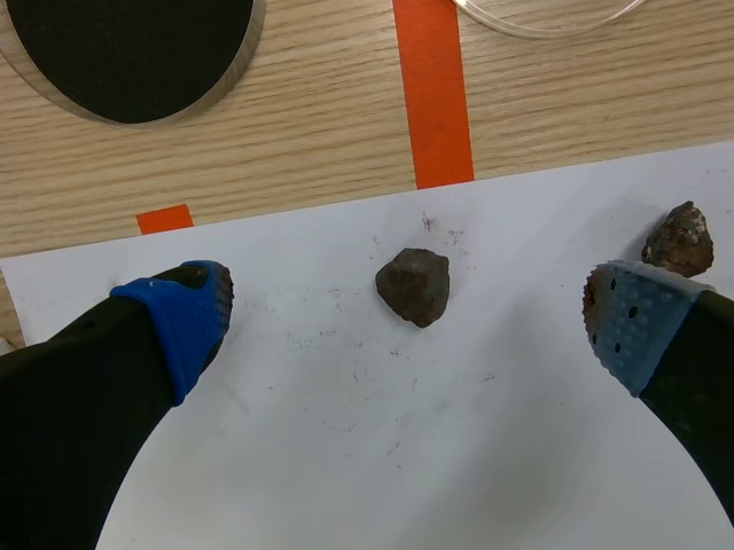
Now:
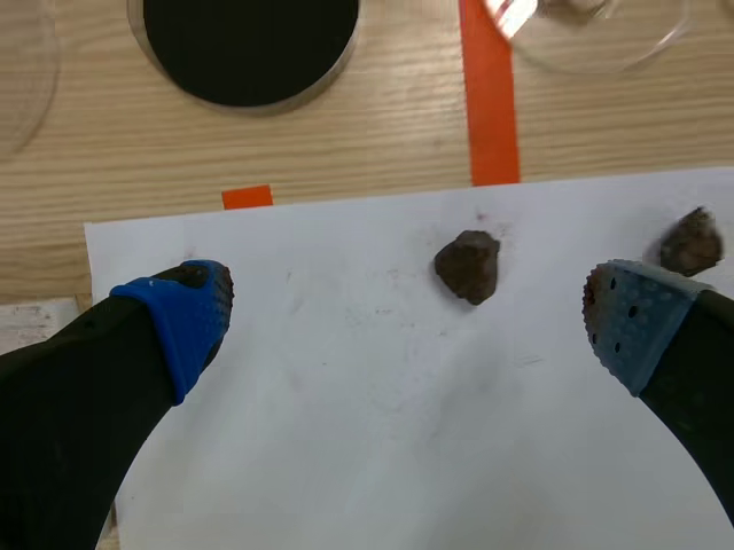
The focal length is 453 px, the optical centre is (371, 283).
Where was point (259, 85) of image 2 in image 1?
[155, 89]
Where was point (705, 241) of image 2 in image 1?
[690, 248]
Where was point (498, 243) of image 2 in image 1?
[446, 258]
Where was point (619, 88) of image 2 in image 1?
[596, 51]
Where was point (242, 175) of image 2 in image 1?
[155, 195]
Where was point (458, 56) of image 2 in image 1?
[391, 27]
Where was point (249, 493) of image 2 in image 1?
[211, 511]
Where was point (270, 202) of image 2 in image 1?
[189, 222]
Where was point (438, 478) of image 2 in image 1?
[398, 493]
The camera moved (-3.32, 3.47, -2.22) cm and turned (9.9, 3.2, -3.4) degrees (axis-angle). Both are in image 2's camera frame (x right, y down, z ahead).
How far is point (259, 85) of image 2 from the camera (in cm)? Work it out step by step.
Match in image 1: (155, 89)
Lens distortion: small
Without the rotation = (155, 89) rotated by (-9.9, -3.2, 3.4) degrees = (146, 160)
Disparity in x = 146 - 259 = -113 px
Pixels from centre = 146 - 371 = -225 px
Depth = (focal length * move right - pixels from centre * move ahead) / disparity = (453 * (-3.32) - (-225) * (-2.22)) / (-113) = (-1503.96 - 499.5) / (-113) = -2003.46 / (-113) = 17.7 cm
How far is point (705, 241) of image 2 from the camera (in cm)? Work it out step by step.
Match in image 1: (690, 248)
Lens distortion: small
Without the rotation = (690, 248) rotated by (-9.9, -3.2, 3.4) degrees = (654, 344)
Disparity in y = 344 - 241 = 103 px
Pixels from centre = 344 - 283 = 61 px
Depth = (focal length * move down - pixels from centre * move ahead) / disparity = (453 * 3.47 - 61 * (-2.22)) / 103 = (1571.91 - (-135.42)) / 103 = 1707.33 / 103 = 16.6 cm
